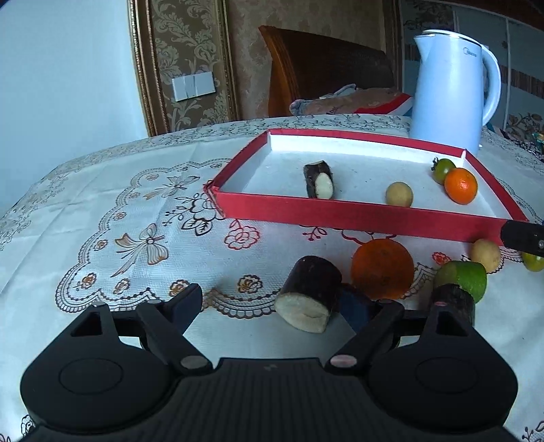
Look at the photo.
Q: Camera distance of pixel (211, 258) in centimetres? Tell me briefly.
A: Estimated at 20.3 cm.
Q: Please tell me whether pixel (269, 28) or pixel (402, 183) is farther from the camera. Tell me briefly.
A: It's pixel (269, 28).
Q: what's the real distance pixel (211, 258) to pixel (255, 86)
In centimetres, please. Tell me briefly.
A: Roughly 112.6 cm in a straight line.
Q: I want to know how far pixel (370, 31) is from the camera. In centimetres, please. Tell me briefly.
A: Its depth is about 172.0 cm.
Q: What's the 3D distance pixel (379, 55) to pixel (402, 183) in centimetres? Tell me briefly.
A: Roughly 248.0 cm.
Q: What's the length of the vector from pixel (193, 34) to pixel (269, 28) in centimetres? Tell me briefly.
A: Straight line: 44.0 cm.
Q: Could you estimate how far pixel (193, 34) is from the camera in centimetres? Tell me briefly.
A: That's 71.9 cm.
